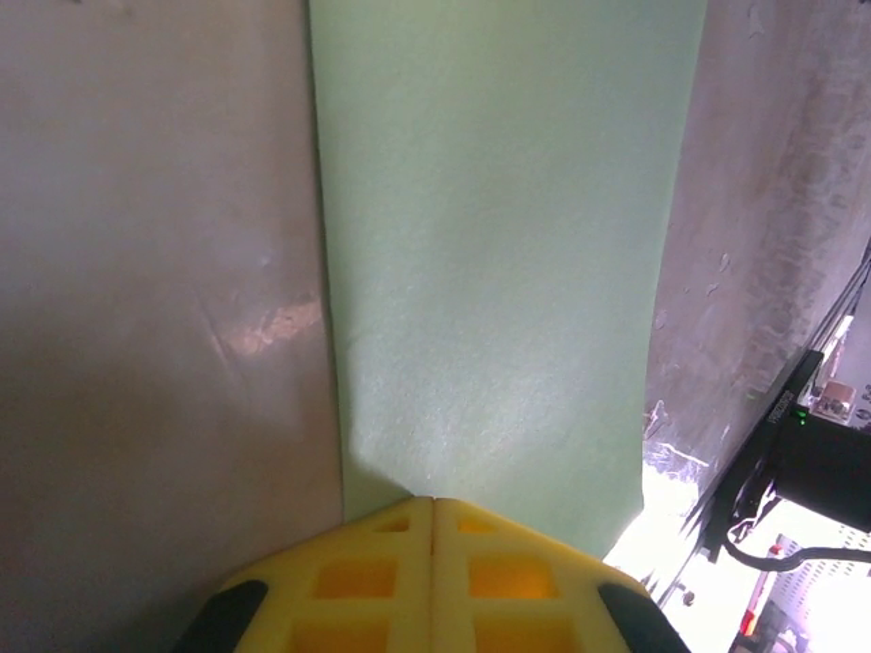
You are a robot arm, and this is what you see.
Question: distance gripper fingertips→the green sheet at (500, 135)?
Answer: 6.5 centimeters

